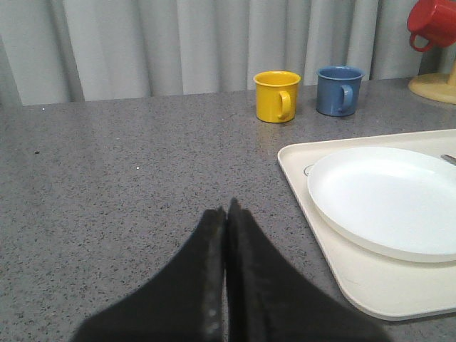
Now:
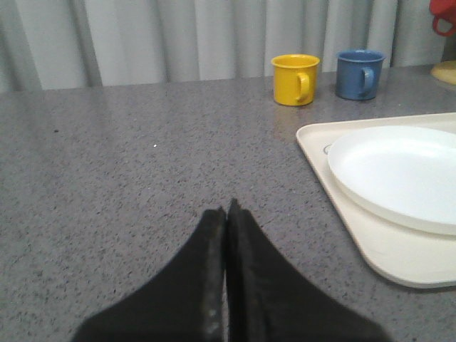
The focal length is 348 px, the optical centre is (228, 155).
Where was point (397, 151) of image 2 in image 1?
[374, 172]
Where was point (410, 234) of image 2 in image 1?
[384, 262]
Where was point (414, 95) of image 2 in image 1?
[391, 111]
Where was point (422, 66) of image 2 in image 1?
[400, 79]
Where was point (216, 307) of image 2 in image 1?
on the gripper
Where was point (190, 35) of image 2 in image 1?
[173, 50]
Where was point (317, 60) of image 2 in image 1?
[298, 77]
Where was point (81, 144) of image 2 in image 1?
[63, 167]
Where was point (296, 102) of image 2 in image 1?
[278, 120]
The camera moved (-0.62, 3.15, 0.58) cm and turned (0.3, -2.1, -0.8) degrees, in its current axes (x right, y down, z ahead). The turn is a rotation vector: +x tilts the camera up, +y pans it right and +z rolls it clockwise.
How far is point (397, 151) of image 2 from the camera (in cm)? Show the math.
Same point in image 1: (374, 172)
Lens distortion: small
Without the rotation = (374, 172) rotated by (-0.3, 2.1, 0.8) degrees = (389, 176)
Parallax in y = 176 − 151 = 25 px
Pixels from centre = 176 − 155 = 21 px
Depth = (focal length × move down − pixels from centre × move ahead) ÷ parallax = (348 × 3.15 − 21 × 0.58) ÷ 25 = (1096.2 − 12.18) ÷ 25 = 1084.02 ÷ 25 = 43.4 cm
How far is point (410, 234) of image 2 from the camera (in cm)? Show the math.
Same point in image 1: (384, 262)
Lens distortion: small
Without the rotation = (384, 262) rotated by (-0.3, 2.1, 0.8) degrees = (398, 268)
Parallax in y = 268 − 234 = 34 px
Pixels from centre = 268 − 155 = 113 px
Depth = (focal length × move down − pixels from centre × move ahead) ÷ parallax = (348 × 3.15 − 113 × 0.58) ÷ 34 = (1096.2 − 65.54) ÷ 34 = 1030.66 ÷ 34 = 30.3 cm
